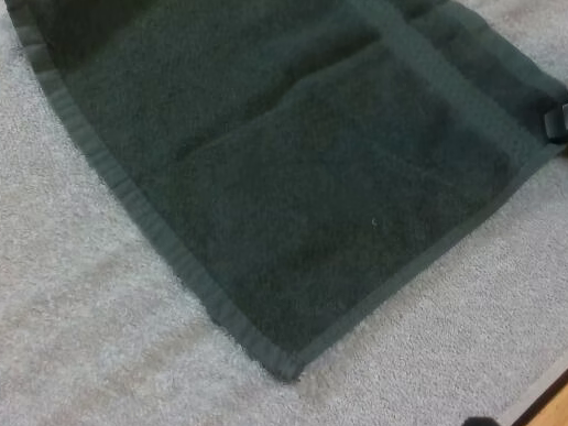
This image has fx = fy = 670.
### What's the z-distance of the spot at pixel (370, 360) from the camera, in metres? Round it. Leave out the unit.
0.36

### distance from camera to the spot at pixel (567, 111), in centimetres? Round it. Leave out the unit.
42

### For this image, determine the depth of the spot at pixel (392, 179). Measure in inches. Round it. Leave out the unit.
16

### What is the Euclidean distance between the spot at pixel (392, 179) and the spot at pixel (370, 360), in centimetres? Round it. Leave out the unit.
11

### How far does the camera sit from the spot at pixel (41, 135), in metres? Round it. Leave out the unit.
0.39

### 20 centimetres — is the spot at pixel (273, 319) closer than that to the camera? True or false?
false

